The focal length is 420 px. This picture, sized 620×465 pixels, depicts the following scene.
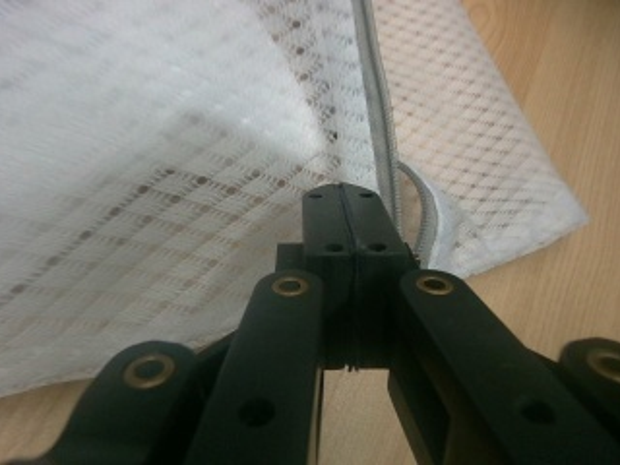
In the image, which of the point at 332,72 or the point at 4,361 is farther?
the point at 332,72

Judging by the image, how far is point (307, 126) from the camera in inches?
5.48

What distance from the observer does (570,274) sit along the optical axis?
16.0 centimetres

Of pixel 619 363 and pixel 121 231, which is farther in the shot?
pixel 121 231

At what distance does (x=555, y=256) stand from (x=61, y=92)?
18.4cm

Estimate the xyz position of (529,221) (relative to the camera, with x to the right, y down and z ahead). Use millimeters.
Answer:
(86, -4, 163)

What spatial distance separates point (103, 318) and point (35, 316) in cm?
1.7

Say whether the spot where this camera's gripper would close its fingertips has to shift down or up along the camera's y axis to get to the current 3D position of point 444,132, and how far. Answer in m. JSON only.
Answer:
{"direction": "up", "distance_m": 0.042}

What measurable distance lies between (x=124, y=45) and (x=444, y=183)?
0.125 metres

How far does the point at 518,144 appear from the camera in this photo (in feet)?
0.573

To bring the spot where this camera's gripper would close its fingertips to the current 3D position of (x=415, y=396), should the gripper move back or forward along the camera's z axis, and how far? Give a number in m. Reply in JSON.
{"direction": "back", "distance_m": 0.038}

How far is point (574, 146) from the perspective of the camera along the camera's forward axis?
183 millimetres

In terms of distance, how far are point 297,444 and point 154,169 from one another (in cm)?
10.6

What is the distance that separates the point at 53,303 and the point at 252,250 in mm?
56

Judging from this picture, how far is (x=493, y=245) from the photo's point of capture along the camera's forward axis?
15.6 centimetres

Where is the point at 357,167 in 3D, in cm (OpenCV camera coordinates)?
(1.6, -2.1, 13.7)

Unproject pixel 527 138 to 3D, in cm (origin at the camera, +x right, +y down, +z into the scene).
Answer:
(9.2, -4.0, 17.7)

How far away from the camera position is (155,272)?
0.407ft

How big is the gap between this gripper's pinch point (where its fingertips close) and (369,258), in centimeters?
3.0

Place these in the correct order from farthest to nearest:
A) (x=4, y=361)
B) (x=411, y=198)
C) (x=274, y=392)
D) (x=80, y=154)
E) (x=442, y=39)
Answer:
(x=442, y=39) > (x=411, y=198) > (x=80, y=154) > (x=4, y=361) > (x=274, y=392)

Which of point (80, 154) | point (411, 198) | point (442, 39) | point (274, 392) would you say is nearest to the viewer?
point (274, 392)

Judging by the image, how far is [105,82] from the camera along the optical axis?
0.139m

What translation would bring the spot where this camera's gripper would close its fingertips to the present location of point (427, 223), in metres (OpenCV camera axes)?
(0.029, -0.005, 0.027)

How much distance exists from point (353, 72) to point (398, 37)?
0.136 feet

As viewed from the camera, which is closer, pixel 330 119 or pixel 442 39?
pixel 330 119

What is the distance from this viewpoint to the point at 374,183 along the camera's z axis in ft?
0.451

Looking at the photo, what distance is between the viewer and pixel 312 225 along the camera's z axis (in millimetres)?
95
